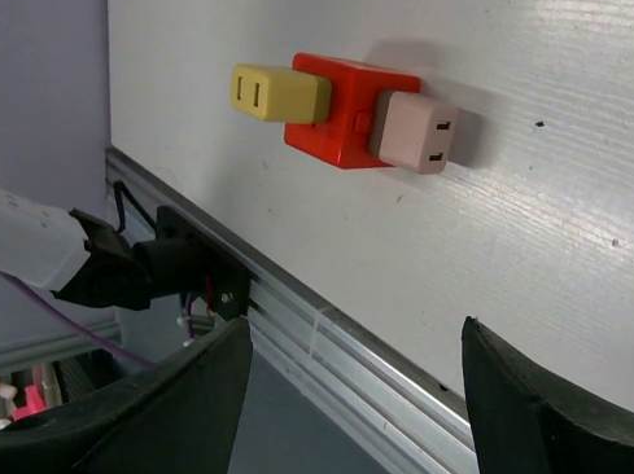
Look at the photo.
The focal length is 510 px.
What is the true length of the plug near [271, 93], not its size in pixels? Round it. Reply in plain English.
Tip to tip, the plug near [271, 93] measures about 2 in.

